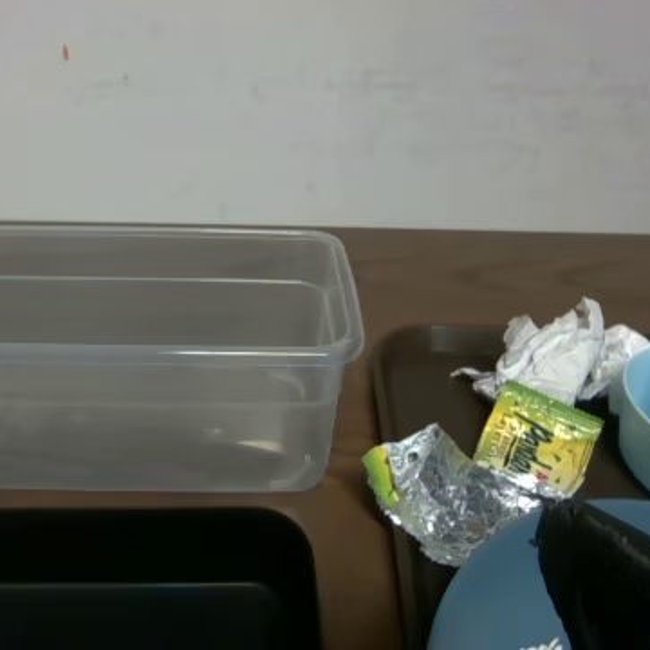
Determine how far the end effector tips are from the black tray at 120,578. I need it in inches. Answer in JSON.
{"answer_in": 7.9}
